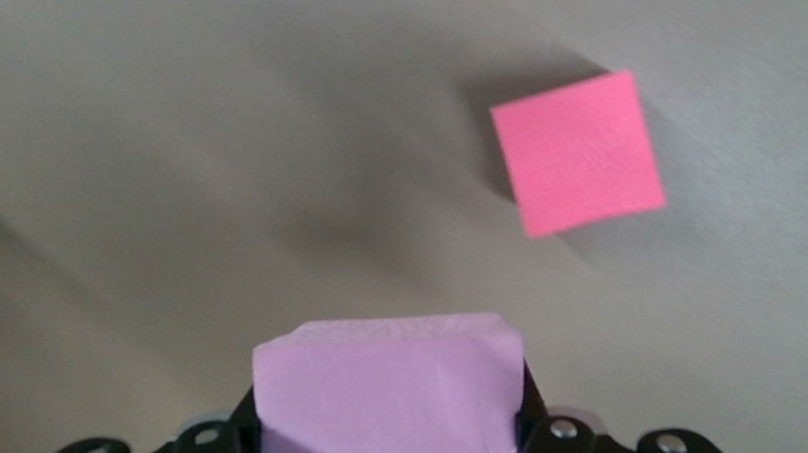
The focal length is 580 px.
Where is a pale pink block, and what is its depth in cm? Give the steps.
Pixel: (574, 142)
Edge pixels: (510, 173), (647, 137)
Apparent size = √((647 − 510)² + (173 − 137)²) = 142 px
True size ≈ 5.9 cm
Distance = focal length × true size / apparent size = 580 × 5.9 / 142 = 24.1 cm
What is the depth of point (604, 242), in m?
0.305
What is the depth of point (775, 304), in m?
0.292
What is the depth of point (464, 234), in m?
0.319
